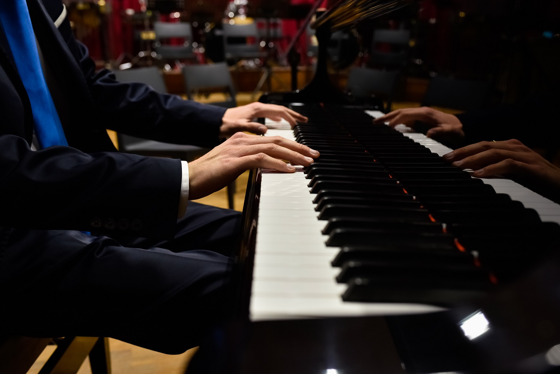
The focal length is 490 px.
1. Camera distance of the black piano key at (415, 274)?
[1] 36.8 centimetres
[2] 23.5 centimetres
[1]
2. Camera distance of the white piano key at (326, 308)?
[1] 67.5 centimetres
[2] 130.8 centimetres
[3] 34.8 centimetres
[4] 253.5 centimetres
[3]
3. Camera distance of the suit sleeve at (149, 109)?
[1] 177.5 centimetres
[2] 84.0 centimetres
[2]
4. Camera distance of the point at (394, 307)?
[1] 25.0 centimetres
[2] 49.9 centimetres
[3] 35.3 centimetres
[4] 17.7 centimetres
[3]
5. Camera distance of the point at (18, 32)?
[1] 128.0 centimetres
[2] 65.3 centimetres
[2]
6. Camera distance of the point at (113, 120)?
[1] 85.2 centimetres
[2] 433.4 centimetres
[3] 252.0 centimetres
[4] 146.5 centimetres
[1]
